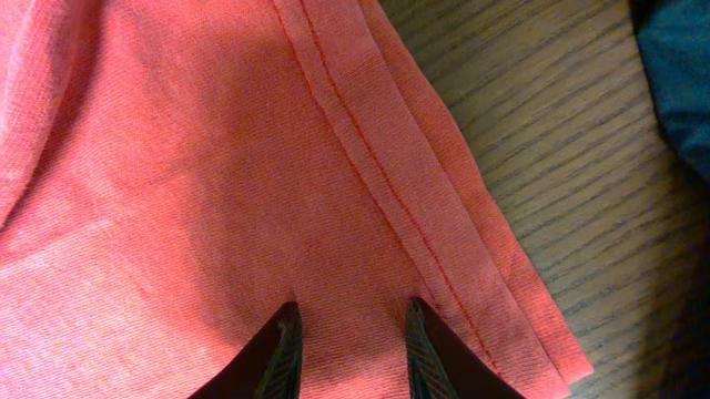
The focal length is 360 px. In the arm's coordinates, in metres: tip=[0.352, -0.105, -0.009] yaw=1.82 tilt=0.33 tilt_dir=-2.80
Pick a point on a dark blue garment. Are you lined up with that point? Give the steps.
Dark blue garment: pixel (677, 67)
Going straight down, the gripper lands at: (351, 326)
Offset right in the image ≈ 0.076 m
Offset up in the image ≈ 0.066 m
Image right, in the arm's axes = (cos(yaw), sin(yaw)) = (cos(1.82), sin(1.82)) = (-0.247, 0.969)
Image up, in the arm's axes = (-sin(yaw), cos(yaw)) = (-0.969, -0.247)
Move = offset right × image right + offset up × image up = 0.076 × (-0.247, 0.969) + 0.066 × (-0.969, -0.247) = (-0.083, 0.057) m
New position = tip + move = (0.352, -0.105) + (-0.083, 0.057) = (0.269, -0.048) m
Distance to move = √((-0.083)² + 0.057²) = 0.101 m
Lined up (within 0.02 m)? 0.101 ≥ 0.02, so no
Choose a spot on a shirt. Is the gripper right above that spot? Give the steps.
Shirt: pixel (166, 200)
Going straight down, the gripper lands at: (351, 326)
Offset right in the image ≈ -0.049 m
Offset up in the image ≈ 0.034 m
Image right, in the arm's axes = (cos(yaw), sin(yaw)) = (cos(1.82), sin(1.82)) = (-0.247, 0.969)
Image up, in the arm's axes = (-sin(yaw), cos(yaw)) = (-0.969, -0.247)
Move = offset right × image right + offset up × image up = -0.049 × (-0.247, 0.969) + 0.034 × (-0.969, -0.247) = (-0.021, -0.056) m
New position = tip + move = (0.352, -0.105) + (-0.021, -0.056) = (0.331, -0.161) m
Distance to move = √((-0.021)² + (-0.056)²) = 0.060 m
Lined up (within 0.02 m)? 0.060 ≥ 0.02, so no
